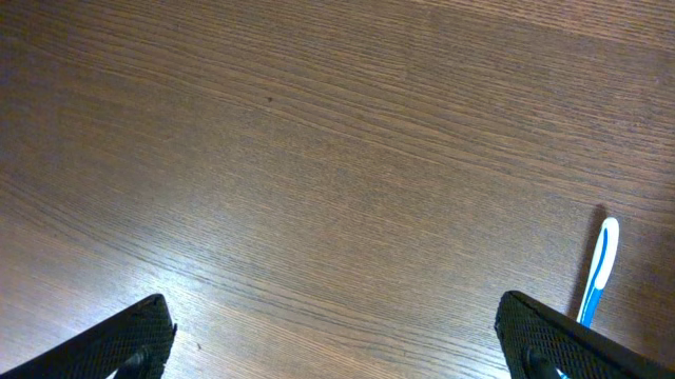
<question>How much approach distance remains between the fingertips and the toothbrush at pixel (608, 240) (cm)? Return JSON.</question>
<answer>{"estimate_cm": 12.1}</answer>
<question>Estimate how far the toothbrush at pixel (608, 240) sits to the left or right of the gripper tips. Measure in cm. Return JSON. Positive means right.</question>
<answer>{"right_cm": 18.4}</answer>
